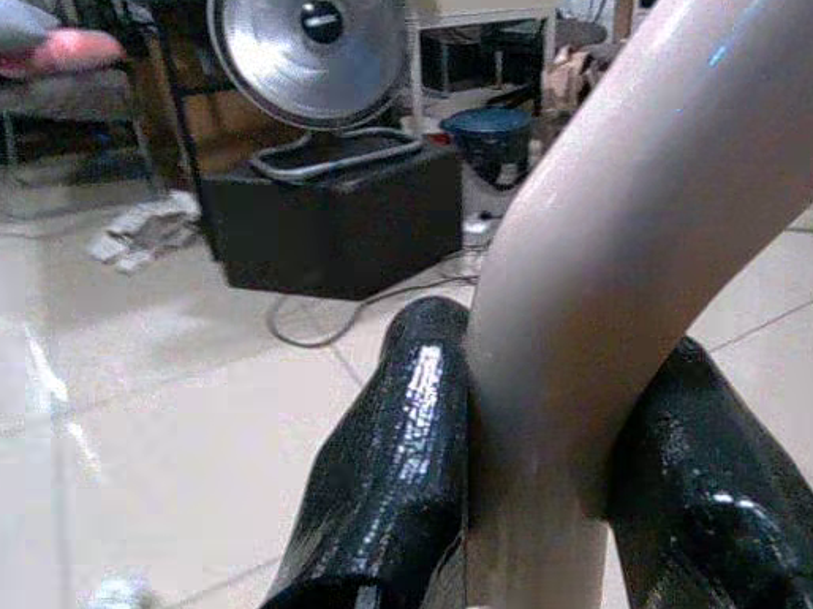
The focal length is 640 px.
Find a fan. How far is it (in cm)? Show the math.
Pixel: (307, 10)
Edges: (224, 68), (406, 21)
Size in the image = √((406 − 224)² + (68 − 21)²) = 188 px
Actual size ≈ 40.4 cm
Distance = focal length × actual size / size in the image = 640 × 40.4 / 188 = 137.5 cm
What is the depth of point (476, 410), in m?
0.07
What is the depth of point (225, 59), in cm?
131.5
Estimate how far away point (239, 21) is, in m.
1.32
